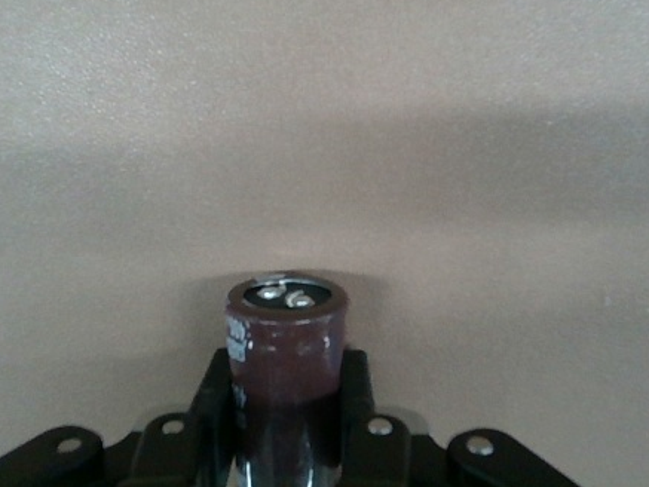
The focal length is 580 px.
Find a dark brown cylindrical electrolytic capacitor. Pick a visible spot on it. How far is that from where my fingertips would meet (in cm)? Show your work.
Where the fingertips would meet: at (289, 403), depth ≈ 16.4 cm
Dark brown cylindrical electrolytic capacitor: at (285, 316), depth ≈ 12.5 cm
Ahead = object depth − fingertip depth = 12.5 − 16.4 = -3.9 cm
Right of the fingertips ≈ 0.2 cm
Down from the fingertips ≈ -3.4 cm
Total distance = √(ahead² + right² + down²) = √((-3.9)² + 0.2² + (-3.4)²) = 5.2 cm
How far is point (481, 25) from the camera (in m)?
0.150
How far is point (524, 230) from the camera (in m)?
0.157
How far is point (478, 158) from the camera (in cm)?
15.5
